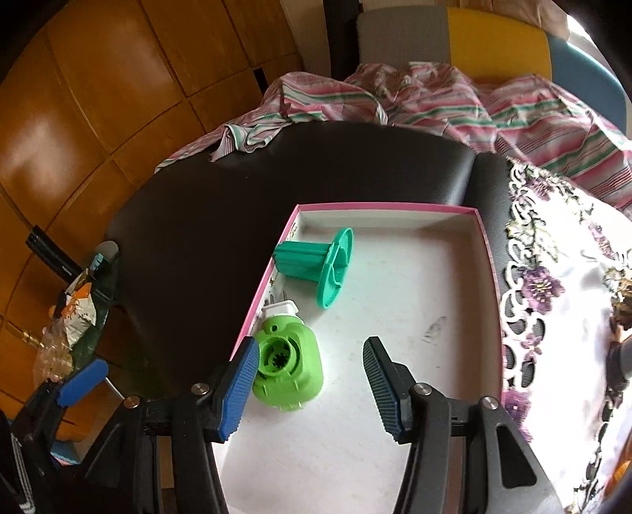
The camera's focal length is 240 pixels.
**Tell me if the spot at [313, 267] is beyond 100 millimetres from the camera.
[A] No [B] Yes**
[B] Yes

**Compare the spot at [247, 120] with the spot at [509, 361]: which one is closer to the camera?
[A] the spot at [509, 361] [B] the spot at [247, 120]**
[A] the spot at [509, 361]

**How much more distant than the spot at [427, 179] is the spot at [355, 78]?
[A] 680 millimetres [B] 424 millimetres [C] 265 millimetres**
[B] 424 millimetres

**How far away does the spot at [271, 389] sit from the point where this was shot?
[A] 62 millimetres [B] 146 millimetres [C] 223 millimetres [D] 95 millimetres**
[B] 146 millimetres

**Compute the norm of the vector from the spot at [271, 389] to the spot at [509, 361].
[A] 358 millimetres [B] 183 millimetres [C] 699 millimetres**
[B] 183 millimetres

**At what distance from the camera does the spot at [291, 162] appear?
[A] 215 millimetres [B] 389 millimetres**
[B] 389 millimetres

**distance the spot at [291, 162] and the spot at [355, 78]
[A] 693 millimetres [B] 992 millimetres**
[A] 693 millimetres

